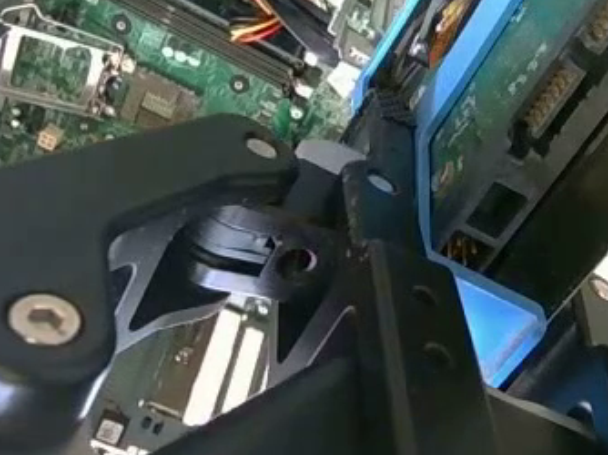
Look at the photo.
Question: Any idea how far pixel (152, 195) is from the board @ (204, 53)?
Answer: 36.4 centimeters

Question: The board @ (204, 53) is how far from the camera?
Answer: 43.9 centimeters

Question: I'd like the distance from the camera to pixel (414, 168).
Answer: 13.1 centimeters

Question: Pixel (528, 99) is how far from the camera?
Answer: 10.7 centimeters

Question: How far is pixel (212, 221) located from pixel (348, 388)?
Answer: 3.7 centimeters

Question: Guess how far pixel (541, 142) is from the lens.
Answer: 10.9 centimeters

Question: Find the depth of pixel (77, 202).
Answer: 8.5 centimeters

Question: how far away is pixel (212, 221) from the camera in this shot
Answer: 10.6 centimeters

